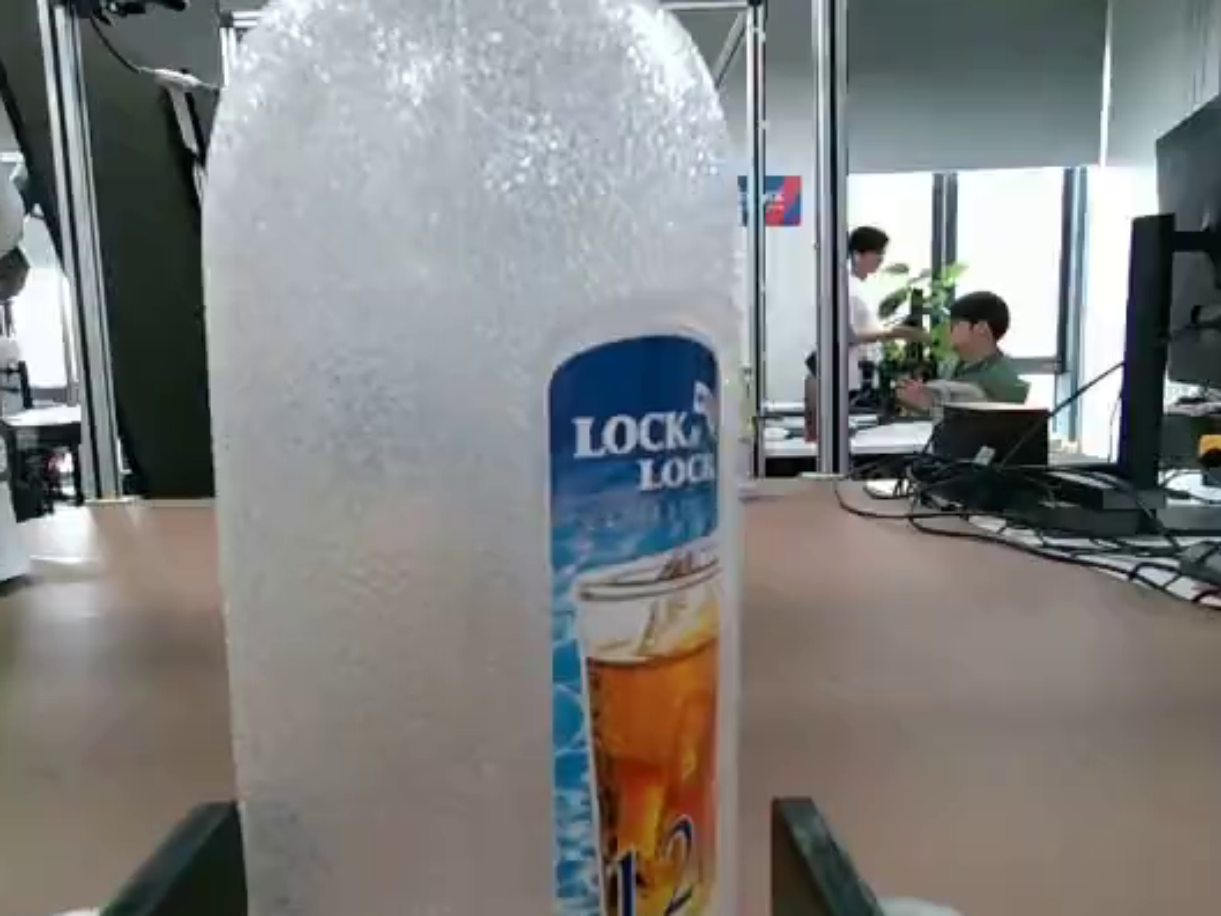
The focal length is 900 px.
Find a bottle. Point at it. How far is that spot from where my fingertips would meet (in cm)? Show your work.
Where the fingertips would meet: at (515, 808), depth ≈ 15.6 cm
Bottle: at (472, 516), depth ≈ 11.8 cm
Forward = object depth − fingertip depth = 11.8 − 15.6 = -3.8 cm
Right of the fingertips ≈ -0.4 cm
Down from the fingertips ≈ -5.2 cm
Straight-line distance = √(forward² + right² + down²) = √((-3.8)² + (-0.4)² + (-5.2)²) = 6.5 cm
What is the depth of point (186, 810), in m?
0.360
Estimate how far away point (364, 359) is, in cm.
11.6
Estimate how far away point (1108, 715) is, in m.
0.431
